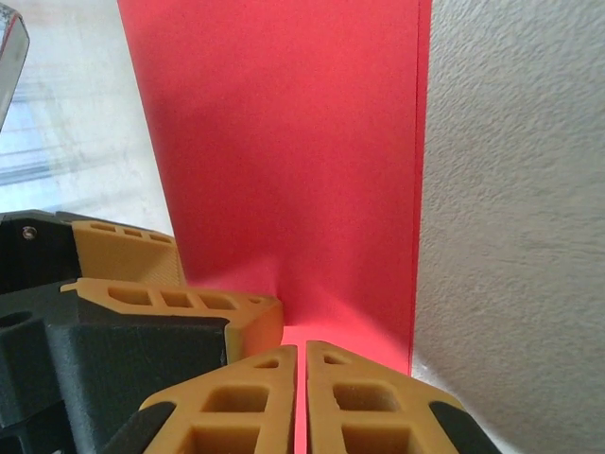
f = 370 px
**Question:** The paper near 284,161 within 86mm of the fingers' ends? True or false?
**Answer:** True

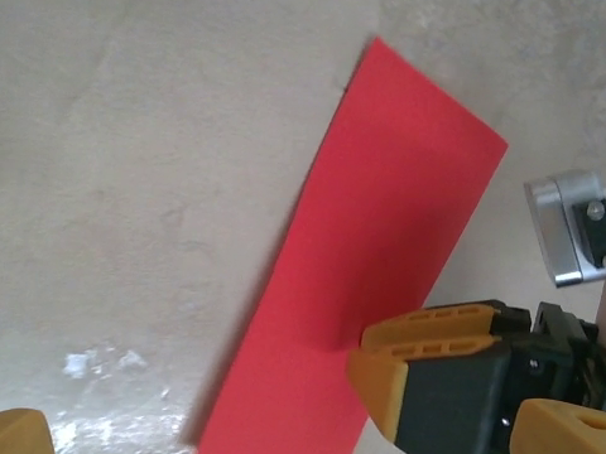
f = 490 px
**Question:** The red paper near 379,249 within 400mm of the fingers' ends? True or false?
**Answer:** True

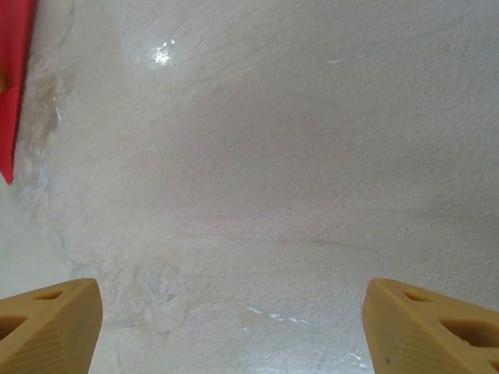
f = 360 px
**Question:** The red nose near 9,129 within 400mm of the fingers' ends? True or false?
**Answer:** True

